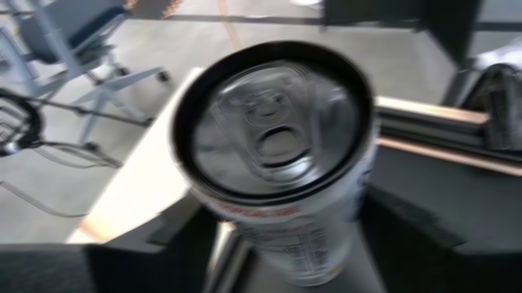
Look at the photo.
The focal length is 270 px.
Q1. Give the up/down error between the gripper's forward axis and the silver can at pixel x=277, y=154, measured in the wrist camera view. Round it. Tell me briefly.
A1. 3 centimetres up in the tool frame.

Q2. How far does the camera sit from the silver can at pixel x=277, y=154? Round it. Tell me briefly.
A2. It's roughly 6 centimetres from the lens.

